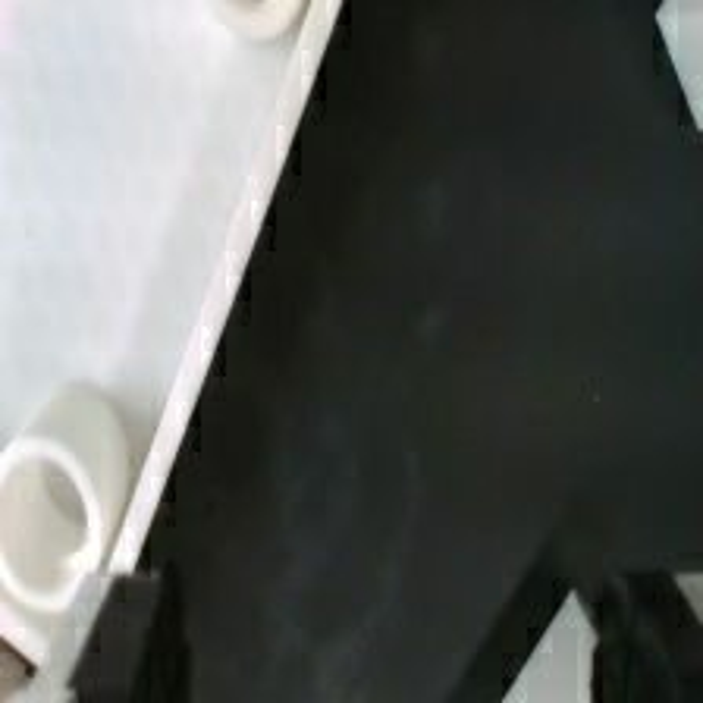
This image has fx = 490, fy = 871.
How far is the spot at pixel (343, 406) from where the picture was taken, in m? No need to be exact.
0.18 m
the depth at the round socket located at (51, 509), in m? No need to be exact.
0.16 m
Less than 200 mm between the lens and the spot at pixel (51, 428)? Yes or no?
Yes
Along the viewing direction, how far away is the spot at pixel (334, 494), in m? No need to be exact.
0.18 m
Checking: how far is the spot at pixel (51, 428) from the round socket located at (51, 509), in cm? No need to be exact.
3 cm
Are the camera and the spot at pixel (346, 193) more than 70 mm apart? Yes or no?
Yes
